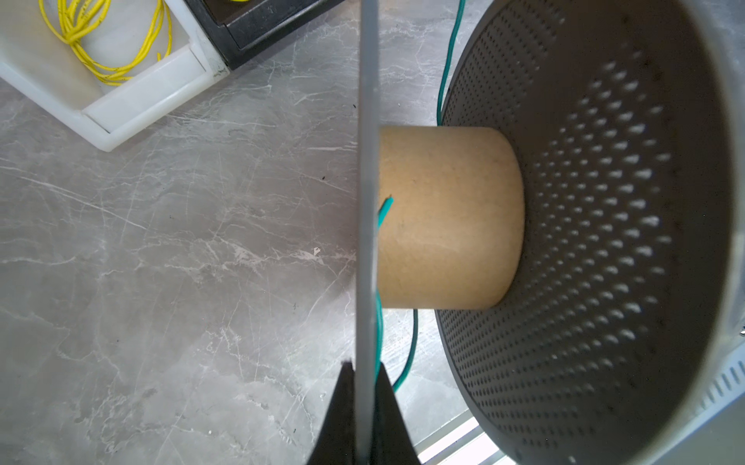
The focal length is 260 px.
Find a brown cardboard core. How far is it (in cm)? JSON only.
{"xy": [454, 226], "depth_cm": 9.9}
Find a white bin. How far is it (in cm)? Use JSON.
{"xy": [107, 113], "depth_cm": 20.2}
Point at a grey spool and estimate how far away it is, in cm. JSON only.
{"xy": [603, 84], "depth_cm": 7.3}
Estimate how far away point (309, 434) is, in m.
0.243
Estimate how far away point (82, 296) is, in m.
0.237
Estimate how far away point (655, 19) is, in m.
0.061
